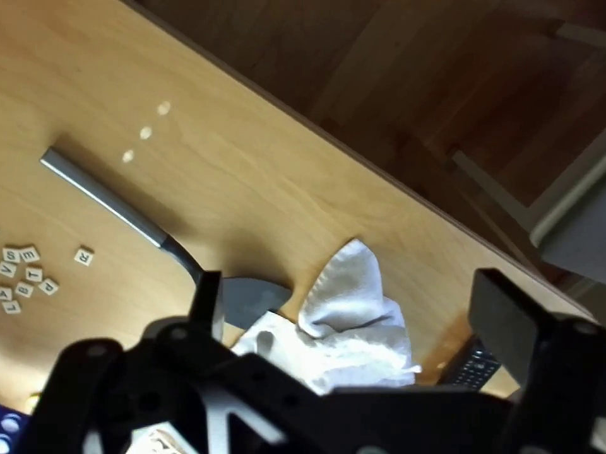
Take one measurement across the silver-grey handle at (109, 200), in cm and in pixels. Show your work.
Physical span ~ 15.5 cm
Edges: (44, 153), (164, 240)
Span in pixels = sqrt((164 - 44)**2 + (240 - 153)**2) = 148 px
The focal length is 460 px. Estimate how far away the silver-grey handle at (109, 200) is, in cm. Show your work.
Depth = focal length * physical span / span in pixels = 460 * 15.5 / 148 = 48.2 cm
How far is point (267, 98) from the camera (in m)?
0.48
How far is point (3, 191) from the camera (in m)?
0.53
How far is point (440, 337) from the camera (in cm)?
65.4
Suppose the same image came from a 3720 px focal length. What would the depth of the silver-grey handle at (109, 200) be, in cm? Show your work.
Depth = focal length * physical span / span in pixels = 3720 * 15.5 / 148 = 389.6 cm
